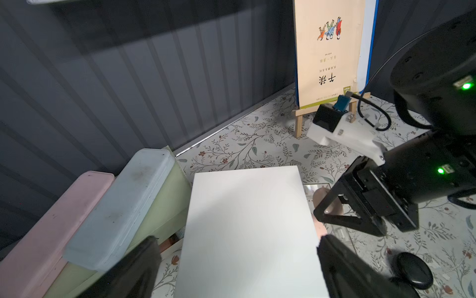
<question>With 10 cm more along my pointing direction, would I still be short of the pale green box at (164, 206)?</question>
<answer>Yes.</answer>
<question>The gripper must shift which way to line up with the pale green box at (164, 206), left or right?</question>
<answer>Left, judging by the image.</answer>
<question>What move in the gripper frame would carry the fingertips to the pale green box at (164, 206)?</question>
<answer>The gripper should go 12.9 cm to the left, 13.1 cm down and 15.9 cm forward.</answer>
